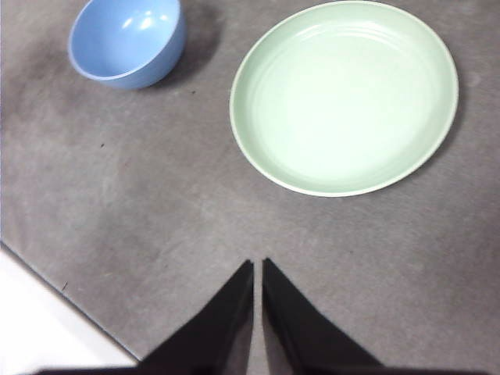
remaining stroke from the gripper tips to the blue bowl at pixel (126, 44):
36.1 cm
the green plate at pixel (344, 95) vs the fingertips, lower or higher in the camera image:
higher
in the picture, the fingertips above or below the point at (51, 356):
above
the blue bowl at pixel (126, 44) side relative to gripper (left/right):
left
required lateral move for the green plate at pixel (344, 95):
right
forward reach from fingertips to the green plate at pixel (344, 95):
24.6 cm
